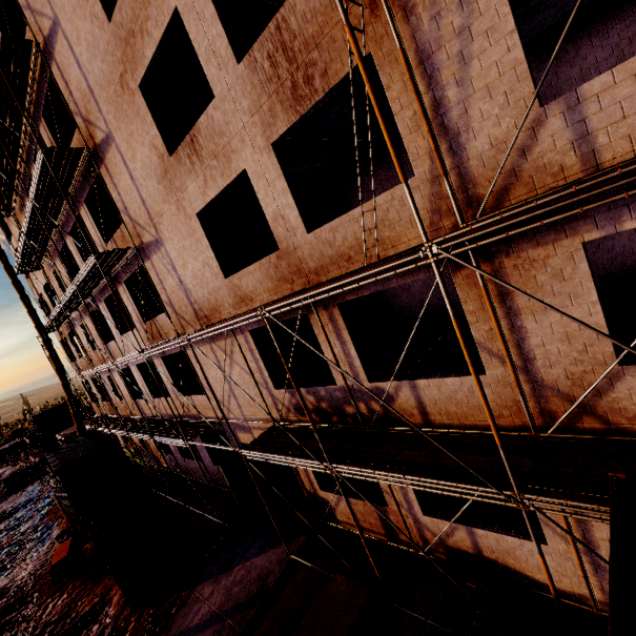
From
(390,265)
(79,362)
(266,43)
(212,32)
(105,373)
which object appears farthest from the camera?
(79,362)

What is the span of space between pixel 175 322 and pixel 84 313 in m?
12.2

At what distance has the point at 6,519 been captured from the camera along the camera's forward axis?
27831mm

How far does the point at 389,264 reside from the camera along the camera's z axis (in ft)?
16.4

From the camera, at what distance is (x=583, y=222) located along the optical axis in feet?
15.6

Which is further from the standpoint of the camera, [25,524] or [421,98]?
[25,524]

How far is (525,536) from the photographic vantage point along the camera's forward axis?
740cm

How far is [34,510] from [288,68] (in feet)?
118

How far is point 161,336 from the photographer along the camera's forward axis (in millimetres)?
15737

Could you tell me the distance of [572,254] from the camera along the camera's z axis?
498 centimetres

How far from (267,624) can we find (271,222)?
1043 centimetres

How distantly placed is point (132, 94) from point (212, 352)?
8832 millimetres

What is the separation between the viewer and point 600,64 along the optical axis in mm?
9433

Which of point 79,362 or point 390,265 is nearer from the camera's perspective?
point 390,265

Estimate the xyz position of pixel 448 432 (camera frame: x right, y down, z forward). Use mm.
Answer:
(2939, 2584, 7561)

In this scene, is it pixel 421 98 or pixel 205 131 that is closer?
pixel 421 98

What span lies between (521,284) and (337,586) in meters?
8.39

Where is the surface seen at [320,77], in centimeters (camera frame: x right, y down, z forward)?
(4, -463, 644)

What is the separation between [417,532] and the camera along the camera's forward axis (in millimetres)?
9437

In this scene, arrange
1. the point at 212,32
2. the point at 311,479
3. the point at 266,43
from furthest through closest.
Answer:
the point at 311,479
the point at 212,32
the point at 266,43

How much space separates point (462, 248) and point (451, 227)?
6.19 ft

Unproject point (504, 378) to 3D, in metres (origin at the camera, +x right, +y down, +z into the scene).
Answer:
(3.52, 1.15, 6.32)

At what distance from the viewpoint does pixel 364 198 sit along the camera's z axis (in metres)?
15.5
